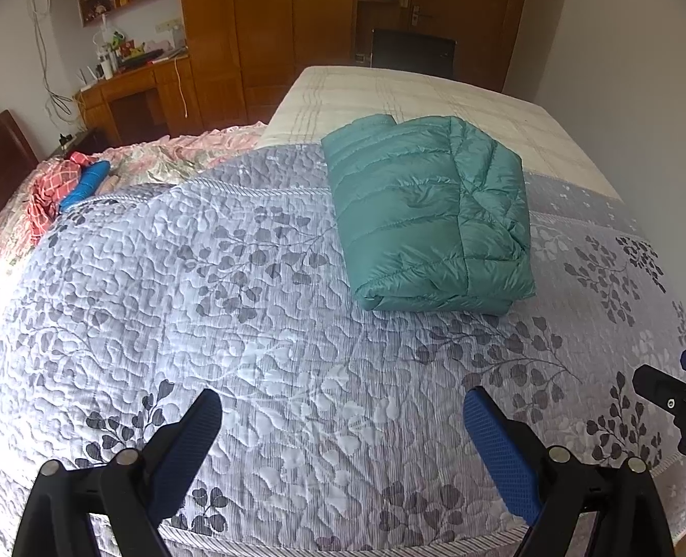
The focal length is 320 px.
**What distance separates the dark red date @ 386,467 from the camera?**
No dark red date visible.

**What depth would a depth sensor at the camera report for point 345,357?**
About 31.4 cm.

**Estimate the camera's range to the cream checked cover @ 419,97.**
About 87.5 cm.

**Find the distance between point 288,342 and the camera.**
About 32.0 cm.

